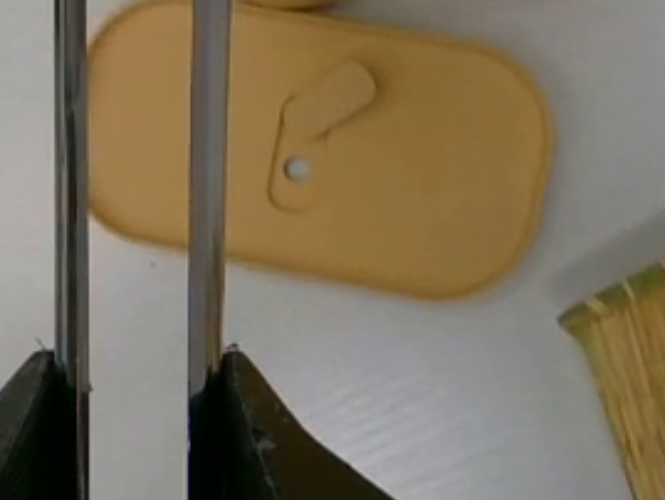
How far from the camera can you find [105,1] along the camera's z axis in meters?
0.386

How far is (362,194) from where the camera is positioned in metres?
0.389

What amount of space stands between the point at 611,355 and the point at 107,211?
0.654 feet

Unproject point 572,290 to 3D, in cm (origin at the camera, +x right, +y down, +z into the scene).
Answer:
(9.1, 1.6, 39.8)

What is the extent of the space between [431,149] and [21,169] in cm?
16.7

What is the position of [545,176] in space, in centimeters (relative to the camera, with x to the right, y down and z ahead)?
(7.9, -2.8, 38.5)

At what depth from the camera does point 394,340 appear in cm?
39.9

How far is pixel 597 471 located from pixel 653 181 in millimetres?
115

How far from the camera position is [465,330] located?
1.309ft

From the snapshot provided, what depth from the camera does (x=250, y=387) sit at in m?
0.127

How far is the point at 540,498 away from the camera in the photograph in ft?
1.331

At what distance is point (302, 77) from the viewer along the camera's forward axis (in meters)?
0.384

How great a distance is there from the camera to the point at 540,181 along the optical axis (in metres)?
0.385

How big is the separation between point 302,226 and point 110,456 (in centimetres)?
12.7

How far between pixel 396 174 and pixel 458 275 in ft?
0.151

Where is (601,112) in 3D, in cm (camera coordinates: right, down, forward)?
(10.1, -5.3, 39.2)

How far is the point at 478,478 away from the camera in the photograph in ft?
1.328

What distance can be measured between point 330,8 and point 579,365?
17.1cm
